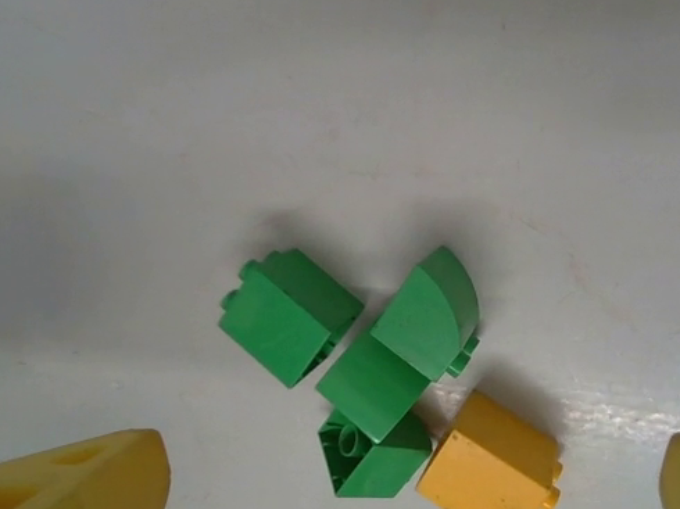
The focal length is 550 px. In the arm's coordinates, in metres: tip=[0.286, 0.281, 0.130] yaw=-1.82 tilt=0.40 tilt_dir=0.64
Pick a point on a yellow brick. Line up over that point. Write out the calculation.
Yellow brick: at (491, 470)
Spot straight below the gripper: (513, 291)
Gap right in the image ≈ 0.000 m
Gap up in the image ≈ -0.055 m
Image right, in the arm's axes = (cos(yaw), sin(yaw)) = (cos(-1.82), sin(-1.82)) = (-0.247, -0.969)
Image up, in the arm's axes = (-sin(yaw), cos(yaw)) = (0.969, -0.247)
Move = gap right * image right + gap up * image up = 0.000 * (-0.247, -0.969) + (-0.055) * (0.969, -0.247) = (-0.053, 0.014) m
Target = tip + move = (0.286, 0.281) + (-0.053, 0.014) = (0.233, 0.295) m
Length of the move = sqrt((-0.053)^2 + 0.014^2) = 0.055 m
Lined up before moving (within 0.02 m)? 0.055 >= 0.02, so no
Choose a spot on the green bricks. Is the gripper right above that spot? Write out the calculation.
Green bricks: at (362, 355)
Spot straight below the gripper: (513, 291)
Gap right in the image ≈ -0.050 m
Gap up in the image ≈ -0.022 m
Image right, in the arm's axes = (cos(yaw), sin(yaw)) = (cos(-1.82), sin(-1.82)) = (-0.247, -0.969)
Image up, in the arm's axes = (-sin(yaw), cos(yaw)) = (0.969, -0.247)
Move = gap right * image right + gap up * image up = -0.050 * (-0.247, -0.969) + (-0.022) * (0.969, -0.247) = (-0.009, 0.054) m
Target = tip + move = (0.286, 0.281) + (-0.009, 0.054) = (0.277, 0.335) m
Length of the move = sqrt((-0.009)^2 + 0.054^2) = 0.055 m
Lined up (within 0.02 m)? 0.055 >= 0.02, so no
